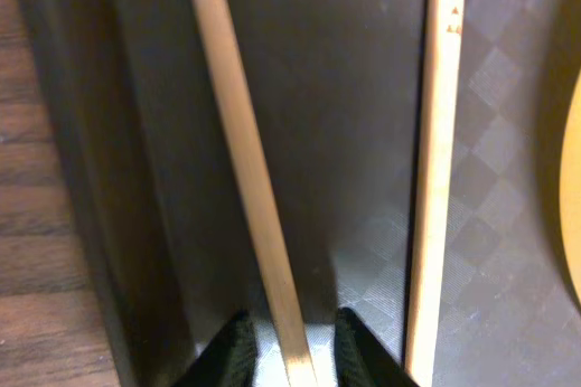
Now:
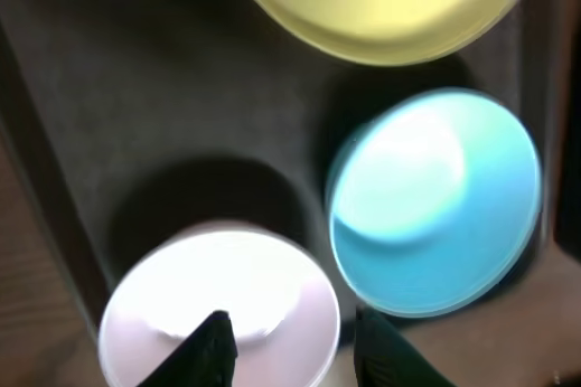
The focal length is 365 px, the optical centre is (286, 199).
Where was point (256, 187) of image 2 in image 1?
out of view
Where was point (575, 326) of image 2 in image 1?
out of view
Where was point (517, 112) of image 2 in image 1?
out of view
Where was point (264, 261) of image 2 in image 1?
out of view
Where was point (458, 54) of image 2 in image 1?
out of view
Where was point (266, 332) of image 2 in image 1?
out of view
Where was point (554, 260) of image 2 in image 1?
out of view
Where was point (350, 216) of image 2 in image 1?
out of view
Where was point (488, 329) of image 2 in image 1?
out of view
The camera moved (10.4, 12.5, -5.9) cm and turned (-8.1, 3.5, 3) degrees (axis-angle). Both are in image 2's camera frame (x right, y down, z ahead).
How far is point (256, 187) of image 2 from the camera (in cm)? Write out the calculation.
Same point in image 1: out of view, so can't triangulate
Estimated depth ≈ 21.1 cm
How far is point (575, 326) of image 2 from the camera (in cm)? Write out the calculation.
Same point in image 1: out of view, so can't triangulate
Estimated depth ≈ 30.6 cm
